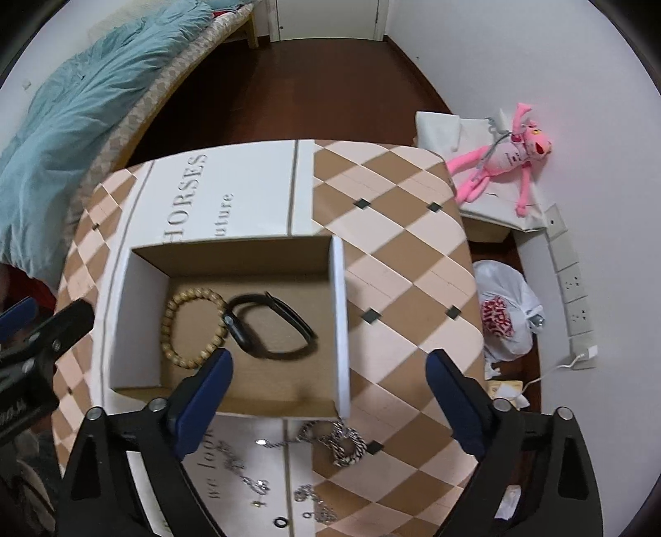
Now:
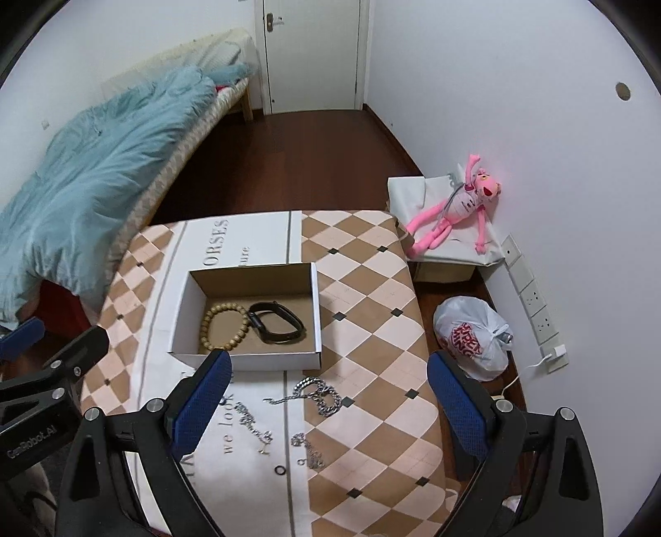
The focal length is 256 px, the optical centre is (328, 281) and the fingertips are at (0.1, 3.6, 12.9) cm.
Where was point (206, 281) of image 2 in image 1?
[166, 257]
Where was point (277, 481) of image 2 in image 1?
[278, 530]
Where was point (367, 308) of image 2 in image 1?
[413, 304]
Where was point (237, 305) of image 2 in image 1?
[212, 293]
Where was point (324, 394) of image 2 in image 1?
[342, 439]
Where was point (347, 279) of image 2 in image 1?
[383, 253]
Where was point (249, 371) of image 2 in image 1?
[232, 400]
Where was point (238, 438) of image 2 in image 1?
[225, 484]
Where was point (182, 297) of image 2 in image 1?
[124, 284]
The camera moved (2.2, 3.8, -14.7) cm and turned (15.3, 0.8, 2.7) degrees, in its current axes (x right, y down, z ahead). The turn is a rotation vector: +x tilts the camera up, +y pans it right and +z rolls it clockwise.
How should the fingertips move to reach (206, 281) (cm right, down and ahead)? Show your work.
Same point in image 1: (166, 257)
Lens distortion: noticeable, but triangulation still works here
Without the rotation = (166, 257) rotated by (-15.3, -0.8, -2.7) degrees = (159, 334)
Shift in y = 334 − 281 = 53 px
Pixels from centre = 334 − 281 = 53 px
Depth = (focal length × move down − pixels from centre × move ahead) / shift = (256 × 3.8 − 53 × (-14.7)) / 53 = (972.8 − (-779.1)) / 53 = 1751.9 / 53 = 33.1 cm
Right of the camera ≈ -17.2 cm
Down from the camera ≈ 0.0 cm
From the fingertips = (right, down, depth) − fingertips = (-17.2, 0.0, 33.1) − (0.1, 3.6, 12.9) = (-17.3, -3.6, 20.2) cm
Between the fingers? no
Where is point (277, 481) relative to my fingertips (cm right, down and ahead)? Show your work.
Same point in image 1: (278, 530)
Lens distortion: too large to triangulate
Estimated depth ≈ 22.7 cm
Right of the camera ≈ -6.0 cm
Down from the camera ≈ 23.4 cm
From the fingertips = (right, down, depth) − fingertips = (-6.0, 23.4, 22.7) − (0.1, 3.6, 12.9) = (-6.1, 19.8, 9.8) cm
Between the fingers? no
